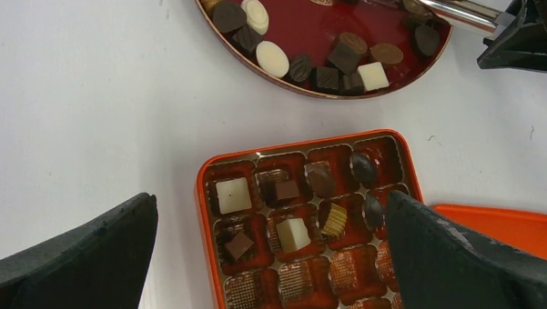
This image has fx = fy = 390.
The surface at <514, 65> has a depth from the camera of 37.0 cm.
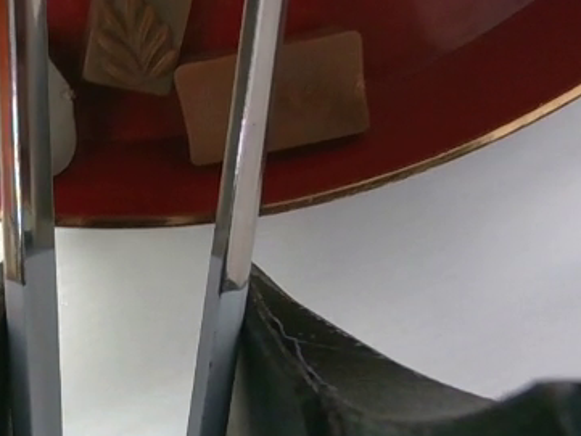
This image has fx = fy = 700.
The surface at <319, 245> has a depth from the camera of 17.6 cm.
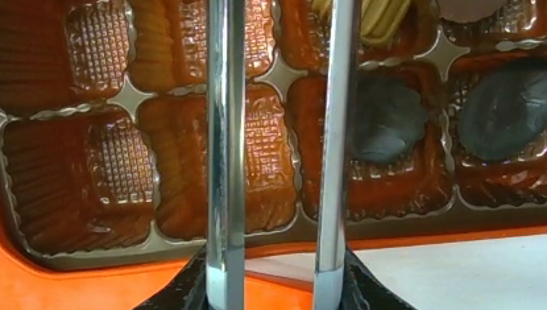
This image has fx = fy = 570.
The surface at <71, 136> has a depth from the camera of 19.1 cm.
